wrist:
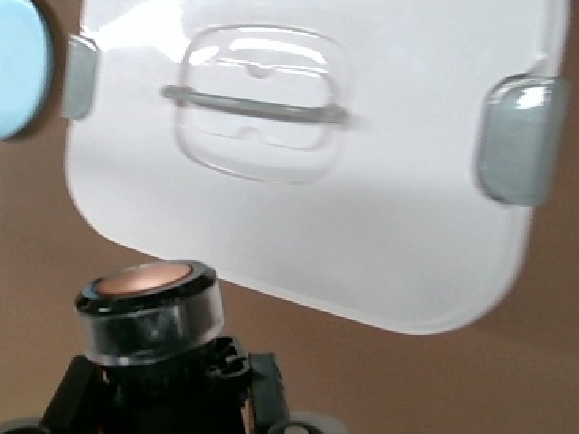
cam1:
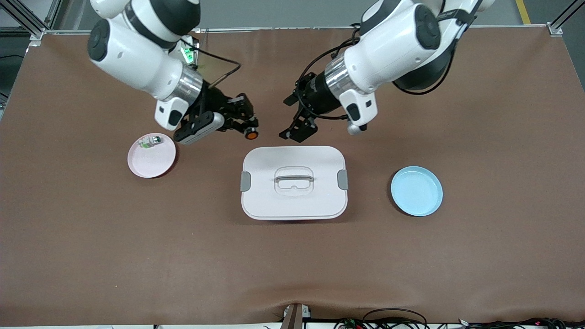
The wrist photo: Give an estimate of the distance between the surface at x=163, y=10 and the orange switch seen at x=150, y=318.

328 mm.

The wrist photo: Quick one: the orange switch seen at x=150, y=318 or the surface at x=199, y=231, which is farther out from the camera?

The surface at x=199, y=231.

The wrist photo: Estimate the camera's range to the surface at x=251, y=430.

144 mm.

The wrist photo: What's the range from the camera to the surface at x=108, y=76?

435 mm.

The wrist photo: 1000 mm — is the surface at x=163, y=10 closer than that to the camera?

Yes.

